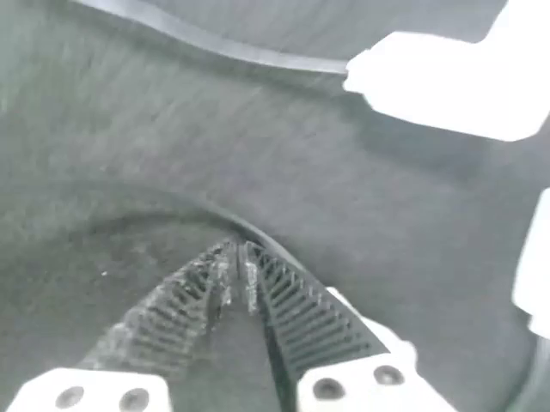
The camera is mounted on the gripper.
Question: The spot at pixel (430, 155) — depth? Use centimeters. A rough figure will do.
Answer: roughly 15 cm

Question: Pick the farther one: the spot at pixel (485, 328) or the black cloth tabletop at pixel (104, 112).
Answer: the spot at pixel (485, 328)

Question: distance camera the spot at pixel (415, 383)
Use centimeters. A rough figure will do.
Answer: roughly 7 cm

Question: Find the distance between the spot at pixel (485, 328) and the black cloth tabletop at pixel (104, 112). Use centimeters. A rough figure will do.
Answer: roughly 17 cm

Question: From this vantage point, how far off is the spot at pixel (538, 280)? Use centimeters. A rough figure will do.
Answer: roughly 15 cm

Question: How far away does the spot at pixel (332, 166) sit from the point where this was shot? Use centimeters. A rough figure will do.
Answer: roughly 15 cm

